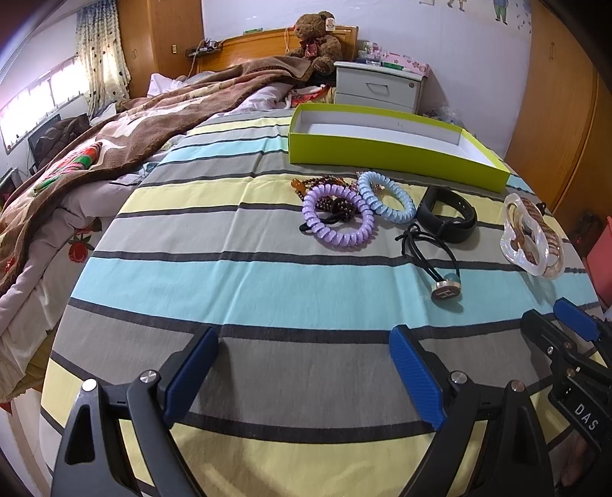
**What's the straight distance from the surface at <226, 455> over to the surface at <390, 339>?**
3.9 inches

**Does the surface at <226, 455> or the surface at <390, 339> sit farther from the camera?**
the surface at <390, 339>

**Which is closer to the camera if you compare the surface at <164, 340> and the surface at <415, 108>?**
the surface at <164, 340>

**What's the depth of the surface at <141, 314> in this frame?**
4.8 inches

